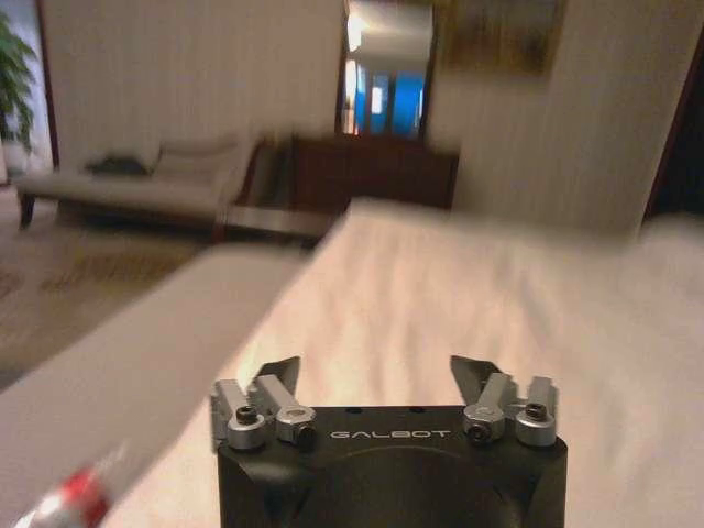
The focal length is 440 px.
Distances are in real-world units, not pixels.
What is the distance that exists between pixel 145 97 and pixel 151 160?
0.482m

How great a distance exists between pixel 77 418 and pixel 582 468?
689 millimetres

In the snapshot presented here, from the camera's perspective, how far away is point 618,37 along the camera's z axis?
2973 millimetres

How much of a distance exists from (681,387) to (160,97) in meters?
3.767

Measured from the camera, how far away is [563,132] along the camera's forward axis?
3.199m

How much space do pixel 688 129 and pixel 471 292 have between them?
313.5 centimetres

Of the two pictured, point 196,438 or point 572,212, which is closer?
point 196,438

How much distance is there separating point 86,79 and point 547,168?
3.658 metres

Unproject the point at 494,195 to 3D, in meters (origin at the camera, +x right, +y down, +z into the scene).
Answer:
(1.094, -0.590, 3.415)

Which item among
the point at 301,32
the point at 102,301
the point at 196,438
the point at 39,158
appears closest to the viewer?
the point at 196,438

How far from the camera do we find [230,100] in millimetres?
3355

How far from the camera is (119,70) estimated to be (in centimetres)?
335.1

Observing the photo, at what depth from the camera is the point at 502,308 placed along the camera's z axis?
0.742 metres

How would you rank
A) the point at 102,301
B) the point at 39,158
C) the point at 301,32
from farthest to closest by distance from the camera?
the point at 39,158
the point at 301,32
the point at 102,301

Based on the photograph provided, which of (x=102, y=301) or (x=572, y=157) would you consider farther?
(x=572, y=157)

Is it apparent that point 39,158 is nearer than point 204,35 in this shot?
No

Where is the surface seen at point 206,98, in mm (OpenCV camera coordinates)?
(-1159, -1337, 3362)

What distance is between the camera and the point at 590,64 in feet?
9.977

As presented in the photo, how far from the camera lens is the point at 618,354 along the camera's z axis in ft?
2.032

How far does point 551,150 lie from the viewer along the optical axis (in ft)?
10.664

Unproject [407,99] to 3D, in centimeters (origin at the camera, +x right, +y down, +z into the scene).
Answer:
(38.8, -126.7, 321.6)

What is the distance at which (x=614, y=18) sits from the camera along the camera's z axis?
9.659 ft

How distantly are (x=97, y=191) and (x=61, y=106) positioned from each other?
1.130m
